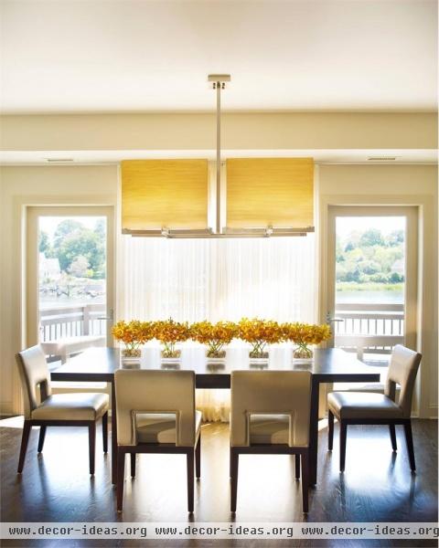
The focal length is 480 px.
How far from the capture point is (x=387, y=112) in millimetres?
4121

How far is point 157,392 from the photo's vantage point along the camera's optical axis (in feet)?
9.17

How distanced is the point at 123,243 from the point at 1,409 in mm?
2067

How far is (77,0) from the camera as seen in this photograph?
246 cm

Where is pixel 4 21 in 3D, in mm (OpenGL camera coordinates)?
(-1172, 1376, -2635)

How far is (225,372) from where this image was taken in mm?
3104

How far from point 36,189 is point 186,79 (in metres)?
2.18

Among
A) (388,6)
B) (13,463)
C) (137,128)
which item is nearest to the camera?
(388,6)

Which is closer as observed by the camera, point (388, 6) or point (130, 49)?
point (388, 6)

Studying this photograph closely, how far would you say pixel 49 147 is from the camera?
4199 mm

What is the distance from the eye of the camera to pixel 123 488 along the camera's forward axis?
3055 mm

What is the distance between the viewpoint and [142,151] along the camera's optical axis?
423cm

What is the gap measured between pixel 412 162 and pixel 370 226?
72 centimetres

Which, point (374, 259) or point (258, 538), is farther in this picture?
point (374, 259)

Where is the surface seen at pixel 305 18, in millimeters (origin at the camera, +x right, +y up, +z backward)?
(464, 1371, -2598)

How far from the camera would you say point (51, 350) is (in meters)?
4.94

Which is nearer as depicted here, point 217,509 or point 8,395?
point 217,509

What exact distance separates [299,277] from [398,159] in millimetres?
1429

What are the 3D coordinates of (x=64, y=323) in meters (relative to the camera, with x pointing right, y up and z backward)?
(-1.59, -0.51, -4.95)

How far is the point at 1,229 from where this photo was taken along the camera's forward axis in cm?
484

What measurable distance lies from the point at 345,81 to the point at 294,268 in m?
1.80

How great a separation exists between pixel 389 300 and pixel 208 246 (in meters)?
1.89

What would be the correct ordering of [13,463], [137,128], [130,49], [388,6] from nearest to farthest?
[388,6]
[130,49]
[13,463]
[137,128]
